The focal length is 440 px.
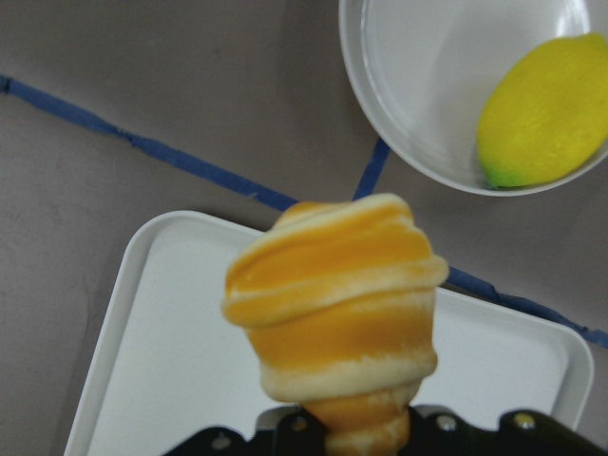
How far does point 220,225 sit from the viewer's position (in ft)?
0.844

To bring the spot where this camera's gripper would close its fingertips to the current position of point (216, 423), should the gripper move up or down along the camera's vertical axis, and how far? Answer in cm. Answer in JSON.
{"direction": "down", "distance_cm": 6.2}

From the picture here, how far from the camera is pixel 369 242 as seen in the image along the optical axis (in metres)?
0.109

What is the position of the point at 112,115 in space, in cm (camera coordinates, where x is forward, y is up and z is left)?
(25.3, 6.5, 11.1)

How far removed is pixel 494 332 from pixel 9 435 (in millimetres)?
304

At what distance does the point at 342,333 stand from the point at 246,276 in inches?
1.18

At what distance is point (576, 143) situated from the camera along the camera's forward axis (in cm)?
22.1

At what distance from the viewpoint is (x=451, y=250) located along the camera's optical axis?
0.281 meters

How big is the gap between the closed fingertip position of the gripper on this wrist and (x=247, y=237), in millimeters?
124

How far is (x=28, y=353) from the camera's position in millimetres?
257

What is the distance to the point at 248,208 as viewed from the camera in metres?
0.265

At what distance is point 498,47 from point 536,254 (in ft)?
0.434

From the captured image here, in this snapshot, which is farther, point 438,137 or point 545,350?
point 545,350

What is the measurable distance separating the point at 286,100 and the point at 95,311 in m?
0.168

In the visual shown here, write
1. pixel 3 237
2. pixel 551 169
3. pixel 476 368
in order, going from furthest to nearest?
pixel 476 368, pixel 3 237, pixel 551 169

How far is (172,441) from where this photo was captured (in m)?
0.269

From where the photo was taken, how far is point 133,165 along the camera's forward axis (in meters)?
0.256

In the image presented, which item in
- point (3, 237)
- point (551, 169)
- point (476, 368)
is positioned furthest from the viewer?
point (476, 368)

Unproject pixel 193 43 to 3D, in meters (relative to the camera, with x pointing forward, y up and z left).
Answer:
(0.254, 0.106, 0.065)

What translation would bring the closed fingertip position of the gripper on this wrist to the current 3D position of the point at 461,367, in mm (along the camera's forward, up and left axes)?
(125, -32, -88)

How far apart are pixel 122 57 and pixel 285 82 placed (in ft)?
0.307

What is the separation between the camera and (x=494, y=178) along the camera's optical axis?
249 mm

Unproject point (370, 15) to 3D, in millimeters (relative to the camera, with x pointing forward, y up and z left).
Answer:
(254, 122, -37)

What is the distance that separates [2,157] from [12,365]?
0.121 meters

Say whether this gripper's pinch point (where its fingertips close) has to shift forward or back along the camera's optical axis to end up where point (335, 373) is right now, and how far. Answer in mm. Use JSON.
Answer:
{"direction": "back", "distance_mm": 56}

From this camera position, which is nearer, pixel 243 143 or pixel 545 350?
pixel 243 143

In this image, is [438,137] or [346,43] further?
[438,137]
